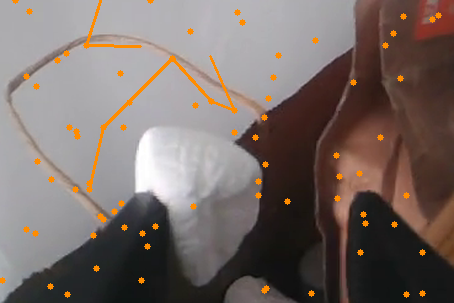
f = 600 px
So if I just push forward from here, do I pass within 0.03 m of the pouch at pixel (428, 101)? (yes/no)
no

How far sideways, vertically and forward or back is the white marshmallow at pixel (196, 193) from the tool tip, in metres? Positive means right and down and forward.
(-0.011, -0.014, -0.007)

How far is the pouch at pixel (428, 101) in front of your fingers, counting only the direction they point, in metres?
0.072

